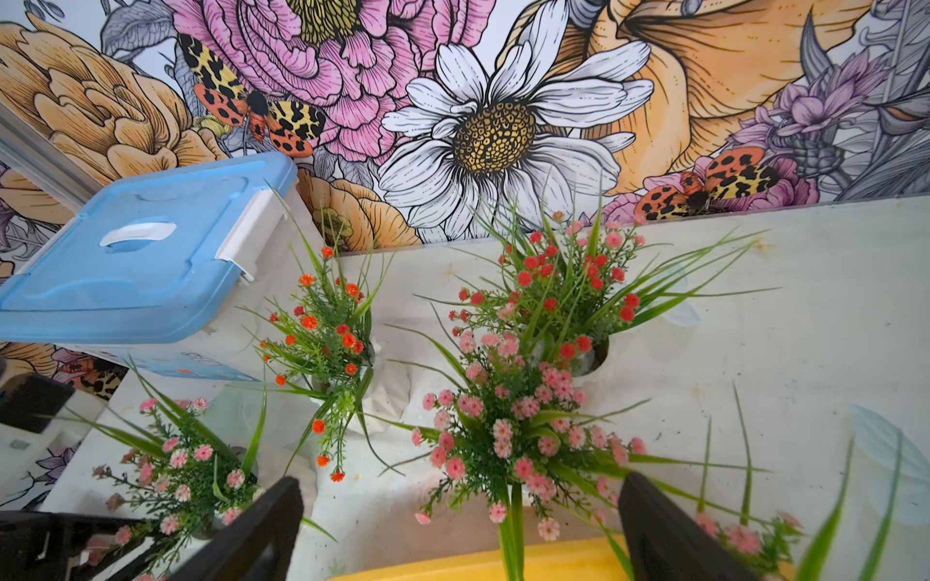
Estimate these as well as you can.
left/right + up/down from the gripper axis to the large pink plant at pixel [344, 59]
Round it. Go 0.12 m to the left and 0.15 m up.
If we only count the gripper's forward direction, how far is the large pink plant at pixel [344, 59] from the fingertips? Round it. 0.35 m ahead.
